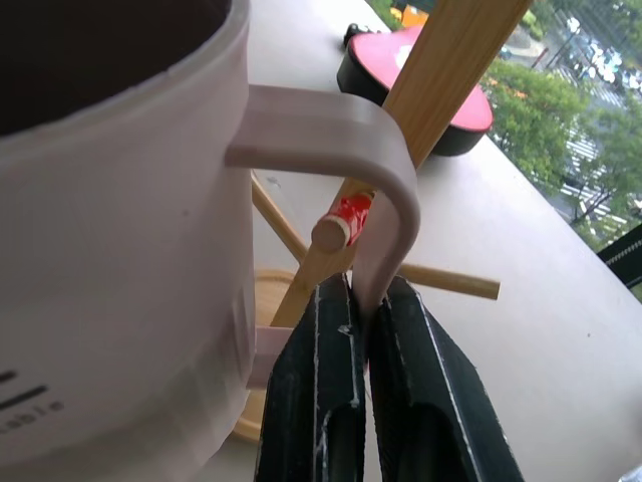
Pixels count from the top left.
Query: Which would the camera see as farther away: the red-banded peg or point 214,98? Answer in a sentence.
Result: Comparing the red-banded peg with point 214,98, the object at greater depth is the red-banded peg.
Query: What depth does the camera see the loop handle at? Answer in millimeters. Answer in a sentence.
Result: The distance between the lens and the loop handle is 61 mm.
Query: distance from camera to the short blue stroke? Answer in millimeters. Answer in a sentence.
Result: I can't answer that: there isn't a short blue stroke in the photo.
Query: point 604,271 or point 324,139 nearer to camera
Answer in a sentence.
Result: Between point 324,139 and point 604,271, the nearer to the camera turns out to be point 324,139.
